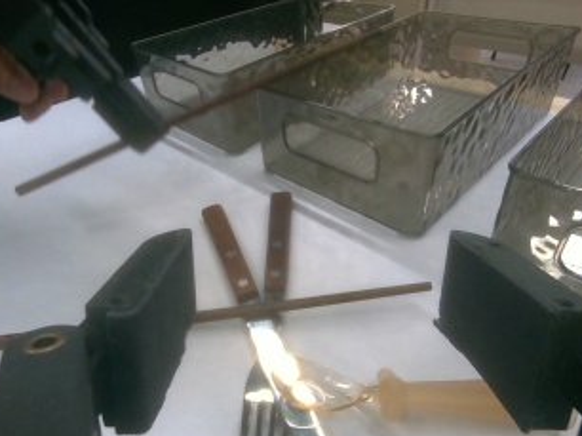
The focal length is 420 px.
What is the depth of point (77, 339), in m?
0.064
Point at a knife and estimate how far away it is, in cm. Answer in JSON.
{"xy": [269, 345], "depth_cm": 22.0}
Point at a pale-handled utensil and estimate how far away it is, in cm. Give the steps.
Pixel: (312, 385)
Edges: (390, 419), (396, 376)
Apparent size = sqrt((396 - 390)**2 + (419 - 376)**2) = 43 px
True size ~ 1.9 cm
Depth = focal length * true size / apparent size = 420 * 1.9 / 43 = 18.6 cm
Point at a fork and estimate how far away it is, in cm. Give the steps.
Pixel: (263, 425)
Edges: (243, 409), (281, 412)
Apparent size = sqrt((281 - 243)**2 + (412 - 409)**2) = 38 px
True size ~ 1.8 cm
Depth = focal length * true size / apparent size = 420 * 1.8 / 38 = 19.9 cm
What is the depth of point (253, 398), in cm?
19.7
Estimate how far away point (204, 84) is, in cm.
35.7
